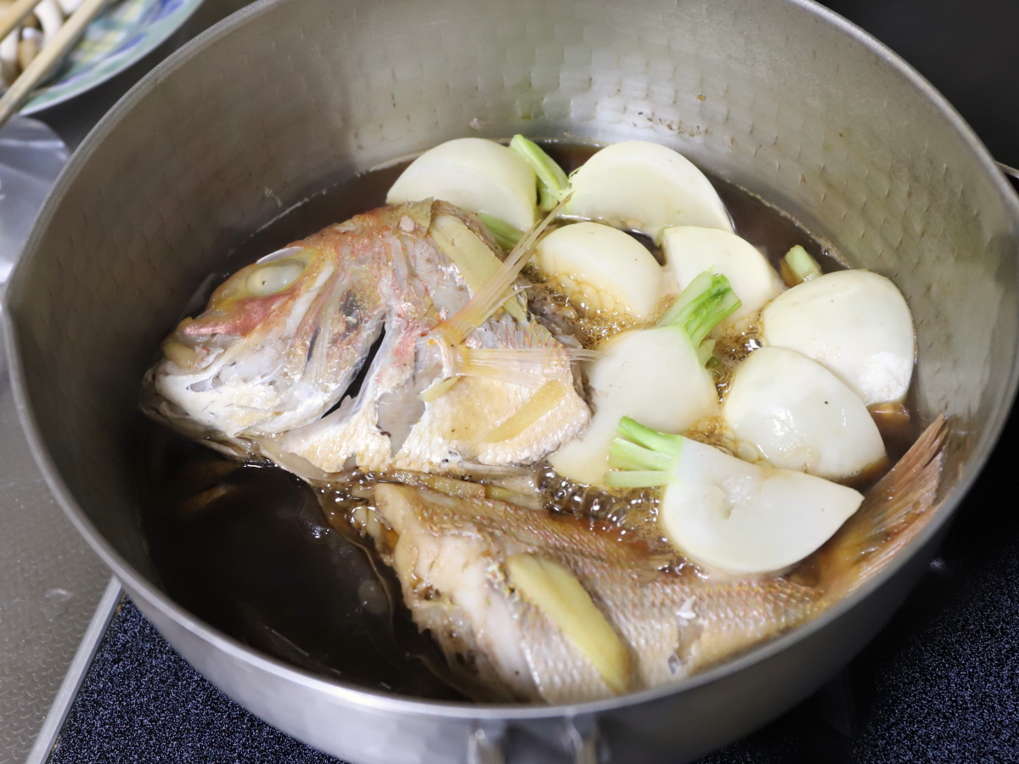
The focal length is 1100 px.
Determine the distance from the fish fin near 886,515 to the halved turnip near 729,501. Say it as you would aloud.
Four centimetres
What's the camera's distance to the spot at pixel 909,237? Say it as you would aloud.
Thirty-three centimetres
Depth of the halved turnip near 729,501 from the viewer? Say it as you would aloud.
Twenty-seven centimetres
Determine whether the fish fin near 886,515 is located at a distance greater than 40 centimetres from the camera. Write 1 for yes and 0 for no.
0
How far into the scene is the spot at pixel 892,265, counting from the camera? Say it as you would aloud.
Thirty-four centimetres
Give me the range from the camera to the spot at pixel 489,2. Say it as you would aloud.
Thirty-six centimetres
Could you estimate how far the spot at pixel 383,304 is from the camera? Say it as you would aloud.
Thirty centimetres
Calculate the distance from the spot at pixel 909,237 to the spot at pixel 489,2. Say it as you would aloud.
Fifteen centimetres
